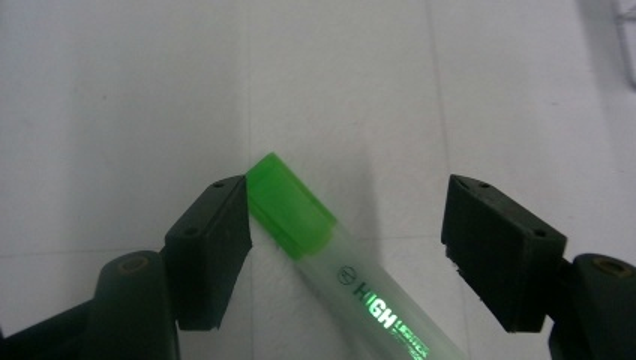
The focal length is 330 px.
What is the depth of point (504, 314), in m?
0.074
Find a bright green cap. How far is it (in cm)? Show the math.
Pixel: (288, 210)
Edge pixels: (249, 170), (321, 246)
Size in the image = sqrt((321 - 249)^2 + (246 - 170)^2) = 105 px
True size ≈ 4.5 cm
Distance from the camera = focal length * true size / size in the image = 330 * 4.5 / 105 = 14.1 cm
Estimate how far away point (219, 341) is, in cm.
13.2
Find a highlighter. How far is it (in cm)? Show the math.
Pixel: (363, 294)
Edge pixels: (321, 296), (365, 255)
Size in the image = sqrt((365 - 321)^2 + (296 - 255)^2) = 60 px
True size ≈ 2.5 cm
Distance from the camera = focal length * true size / size in the image = 330 * 2.5 / 60 = 13.8 cm
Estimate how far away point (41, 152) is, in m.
0.134
